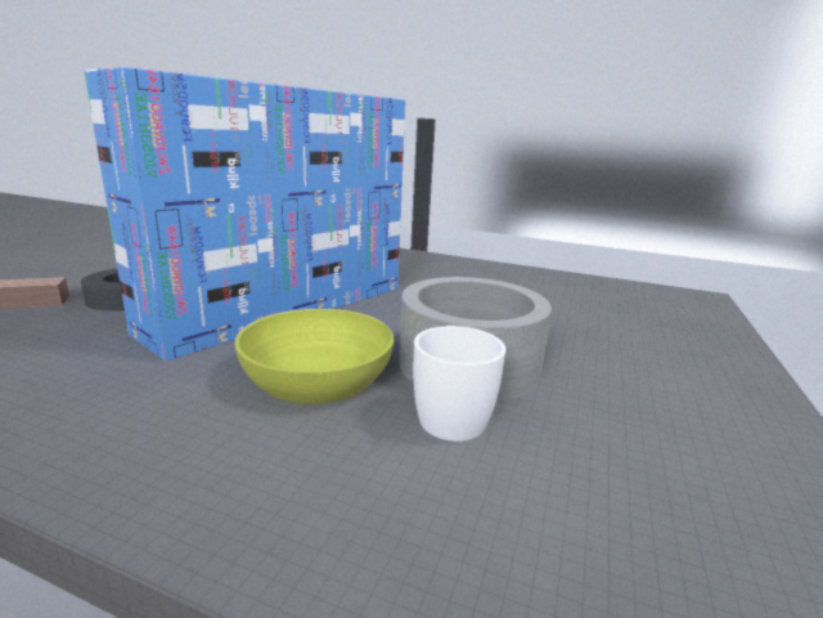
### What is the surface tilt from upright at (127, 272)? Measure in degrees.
Approx. 0 deg.

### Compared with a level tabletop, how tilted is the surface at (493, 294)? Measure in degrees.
Approx. 90 deg.

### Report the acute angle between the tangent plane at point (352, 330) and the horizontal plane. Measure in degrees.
Approx. 68 deg.

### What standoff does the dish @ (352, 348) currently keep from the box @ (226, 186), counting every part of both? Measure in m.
Approx. 0.034 meters.

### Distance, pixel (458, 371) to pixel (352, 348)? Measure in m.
Approx. 0.123 meters.

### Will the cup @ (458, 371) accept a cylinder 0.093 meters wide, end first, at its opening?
No.

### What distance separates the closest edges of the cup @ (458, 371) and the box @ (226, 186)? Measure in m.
Approx. 0.150 meters.

